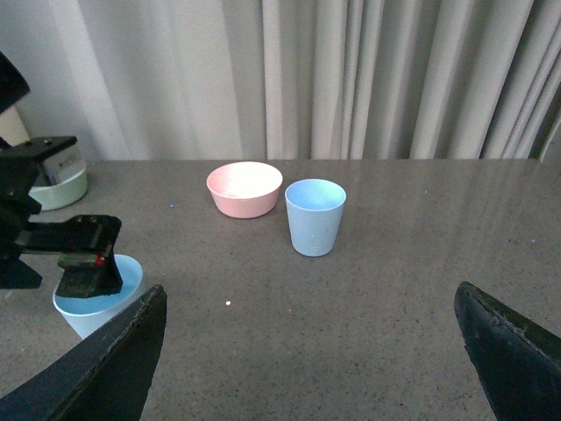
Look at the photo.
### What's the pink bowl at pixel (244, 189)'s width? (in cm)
11.6

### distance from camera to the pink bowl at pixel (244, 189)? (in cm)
61.2

